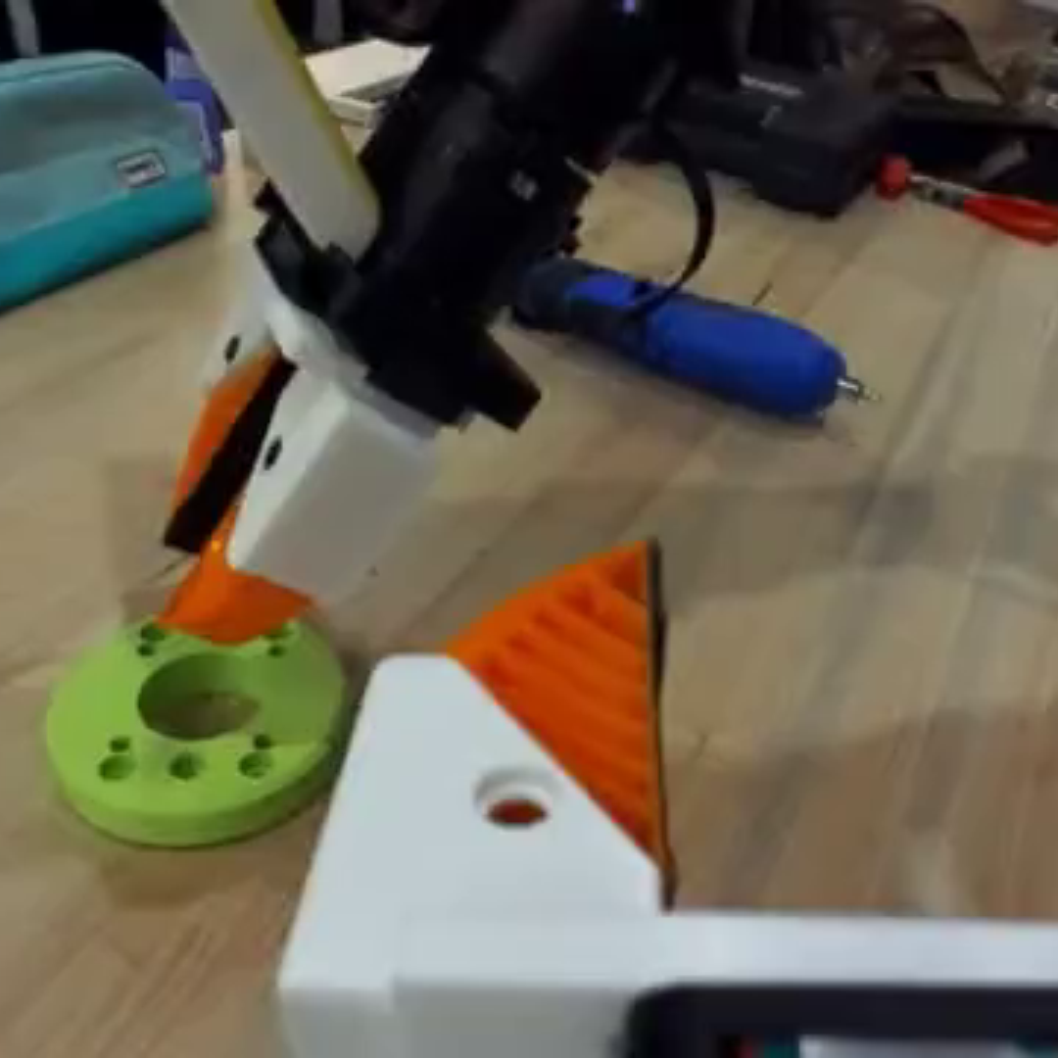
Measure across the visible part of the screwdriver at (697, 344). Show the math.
Actual size ~ 4.6 cm
Endpoints: (683, 384), (713, 301)
Apparent size = sqrt((713 - 683)**2 + (384 - 301)**2) = 88 px
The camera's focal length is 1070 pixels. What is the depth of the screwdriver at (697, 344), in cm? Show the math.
Depth = focal length * actual size / apparent size = 1070 * 4.6 / 88 = 55.9 cm
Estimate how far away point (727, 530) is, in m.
0.483
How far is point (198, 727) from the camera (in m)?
0.349
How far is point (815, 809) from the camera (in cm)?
36.4
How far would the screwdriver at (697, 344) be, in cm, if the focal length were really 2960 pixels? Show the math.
Depth = focal length * actual size / apparent size = 2960 * 4.6 / 88 = 154.7 cm
